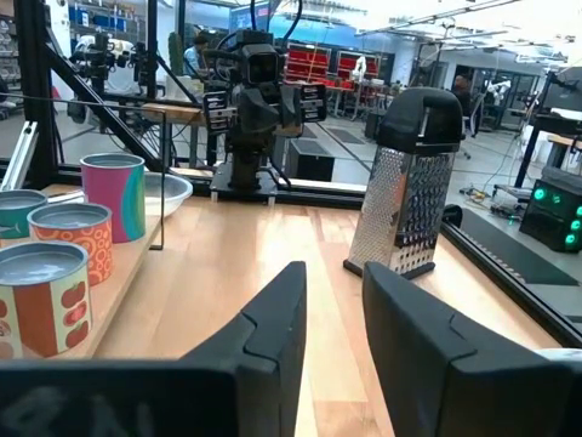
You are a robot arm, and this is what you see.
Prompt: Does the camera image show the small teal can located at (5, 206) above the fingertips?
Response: Yes.

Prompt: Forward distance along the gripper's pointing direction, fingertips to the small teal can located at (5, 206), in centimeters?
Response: Still 29.8 centimeters.

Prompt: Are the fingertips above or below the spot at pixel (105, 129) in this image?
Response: In the image, the fingertips are below the spot at pixel (105, 129).

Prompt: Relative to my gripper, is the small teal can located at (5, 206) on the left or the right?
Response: I'd say left.

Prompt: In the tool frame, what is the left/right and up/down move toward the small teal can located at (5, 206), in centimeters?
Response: It's 32.7 centimeters left and 7.9 centimeters down.

